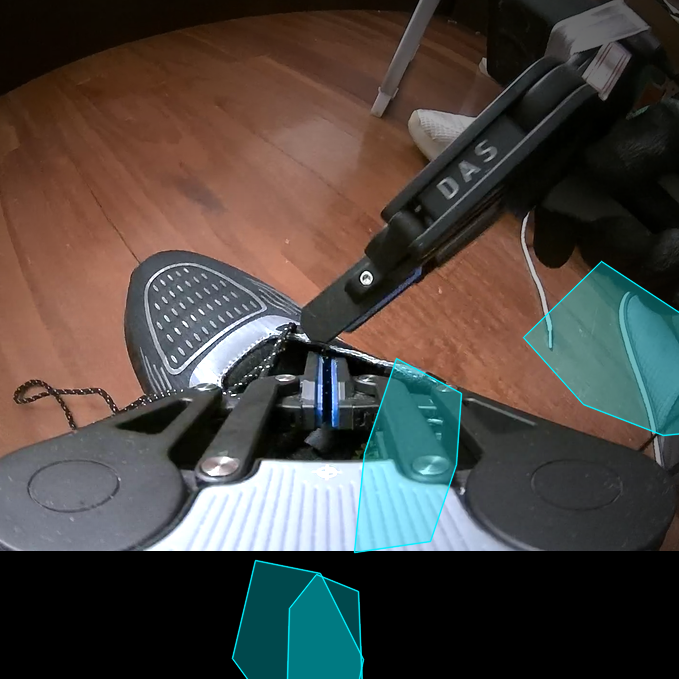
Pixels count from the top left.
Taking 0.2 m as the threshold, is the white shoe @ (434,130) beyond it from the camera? yes
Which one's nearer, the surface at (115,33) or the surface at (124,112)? Closer: the surface at (124,112)
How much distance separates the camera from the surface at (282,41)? Approximately 0.483 m.
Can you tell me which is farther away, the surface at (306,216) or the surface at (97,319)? Probably the surface at (306,216).
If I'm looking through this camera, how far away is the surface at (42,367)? Depth: 0.157 m.
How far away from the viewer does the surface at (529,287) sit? Maybe 0.290 m.
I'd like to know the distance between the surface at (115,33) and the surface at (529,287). About 0.692 m apart.
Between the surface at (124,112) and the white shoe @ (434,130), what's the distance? approx 0.327 m
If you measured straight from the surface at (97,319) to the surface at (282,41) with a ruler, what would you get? About 0.504 m.
